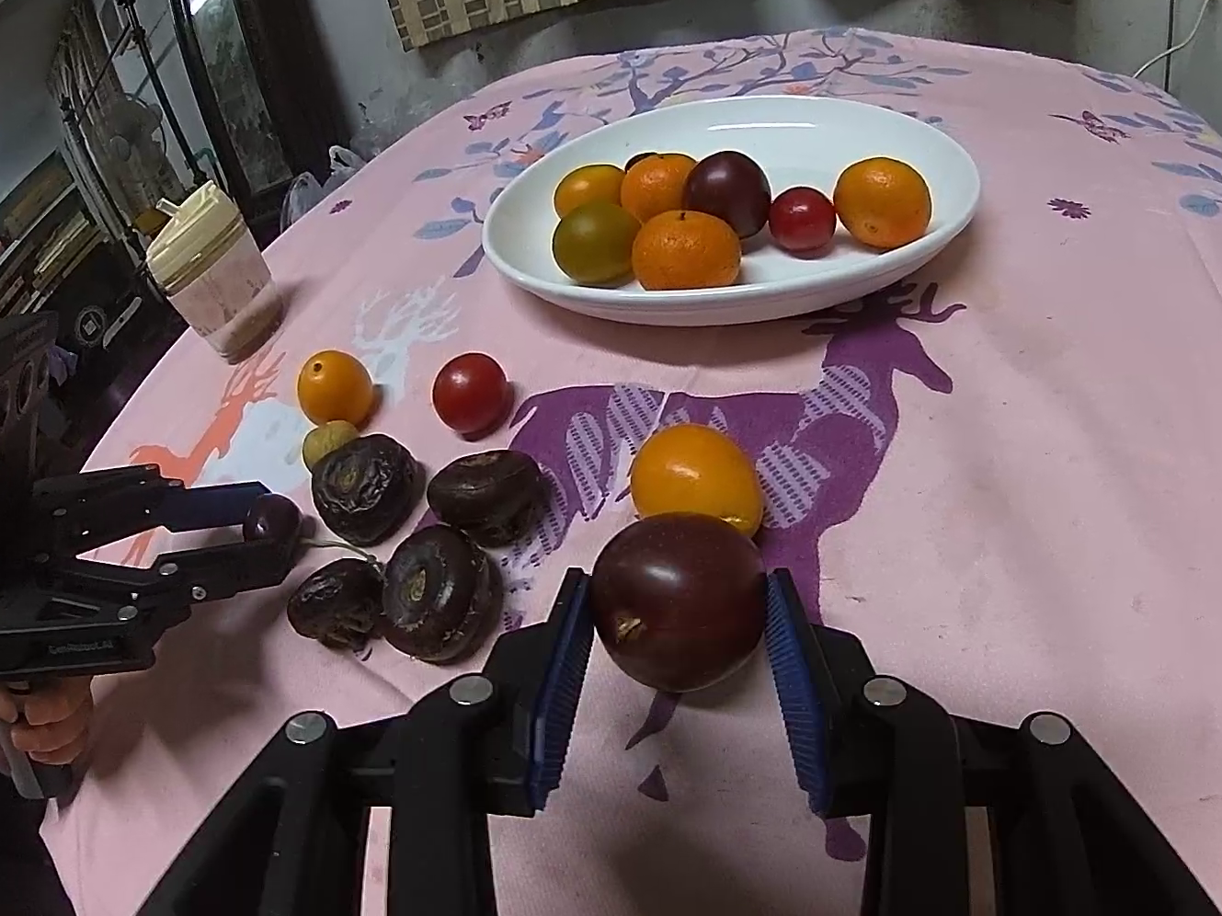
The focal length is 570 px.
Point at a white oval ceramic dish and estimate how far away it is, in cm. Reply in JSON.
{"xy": [953, 184], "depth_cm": 23.5}
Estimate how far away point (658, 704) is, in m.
0.137
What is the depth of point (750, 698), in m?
0.133
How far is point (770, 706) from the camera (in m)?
0.131
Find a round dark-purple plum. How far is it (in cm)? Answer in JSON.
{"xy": [678, 612], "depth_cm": 10.9}
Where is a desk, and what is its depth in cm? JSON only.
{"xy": [1091, 460], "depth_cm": 14.9}
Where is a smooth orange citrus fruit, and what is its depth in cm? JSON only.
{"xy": [696, 480], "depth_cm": 14.7}
